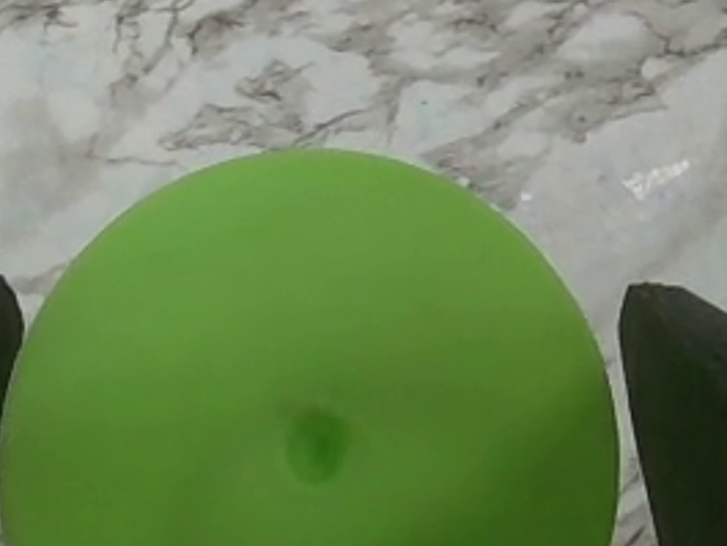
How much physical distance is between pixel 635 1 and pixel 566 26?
3.6 cm

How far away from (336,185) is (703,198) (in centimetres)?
39.4

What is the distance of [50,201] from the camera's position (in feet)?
1.54

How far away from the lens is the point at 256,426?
0.13 metres

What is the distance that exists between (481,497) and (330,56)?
1.234 feet

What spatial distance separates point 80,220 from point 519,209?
195mm

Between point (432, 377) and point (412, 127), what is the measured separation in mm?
362

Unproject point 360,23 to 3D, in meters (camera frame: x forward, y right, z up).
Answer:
(0.487, -0.001, 0.115)

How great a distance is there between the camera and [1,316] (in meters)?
0.14

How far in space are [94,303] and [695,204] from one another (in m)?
0.41

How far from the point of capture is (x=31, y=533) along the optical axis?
130mm

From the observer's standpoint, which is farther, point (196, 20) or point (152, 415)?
point (196, 20)

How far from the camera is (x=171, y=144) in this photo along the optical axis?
475 millimetres

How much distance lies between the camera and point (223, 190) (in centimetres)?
13.5

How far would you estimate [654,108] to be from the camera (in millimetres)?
496

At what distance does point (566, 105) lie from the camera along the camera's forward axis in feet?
1.61

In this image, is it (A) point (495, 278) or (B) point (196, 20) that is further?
(B) point (196, 20)

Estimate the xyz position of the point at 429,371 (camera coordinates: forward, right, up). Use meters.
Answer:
(0.132, 0.008, -0.012)

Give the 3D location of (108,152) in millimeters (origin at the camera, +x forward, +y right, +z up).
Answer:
(473, -113, 54)

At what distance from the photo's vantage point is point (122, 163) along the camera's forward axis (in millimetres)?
473

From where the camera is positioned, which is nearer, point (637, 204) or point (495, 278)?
point (495, 278)
